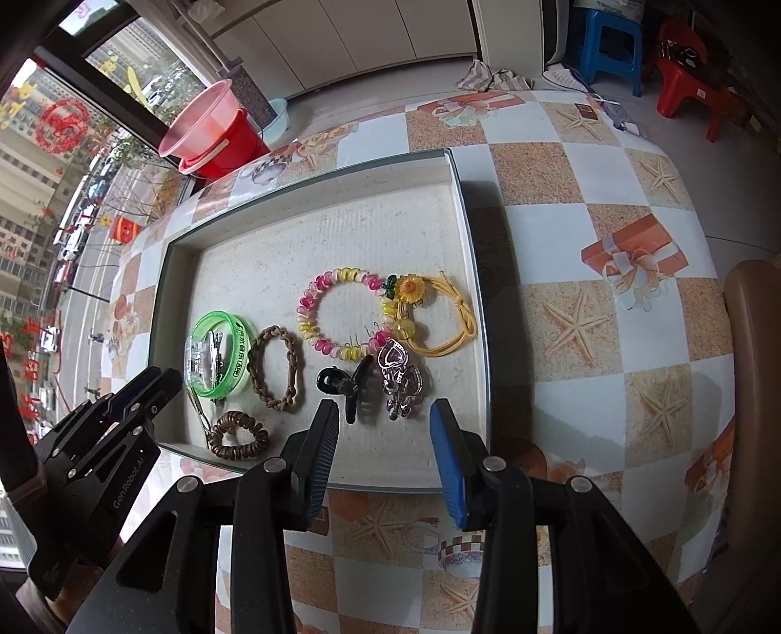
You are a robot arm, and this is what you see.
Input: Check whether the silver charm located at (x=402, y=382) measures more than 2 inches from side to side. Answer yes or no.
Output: no
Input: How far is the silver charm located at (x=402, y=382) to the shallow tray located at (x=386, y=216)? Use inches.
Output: roughly 4.8 inches
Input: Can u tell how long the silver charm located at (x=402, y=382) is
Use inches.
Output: roughly 1.8 inches
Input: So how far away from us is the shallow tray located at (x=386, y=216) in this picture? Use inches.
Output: roughly 8.3 inches
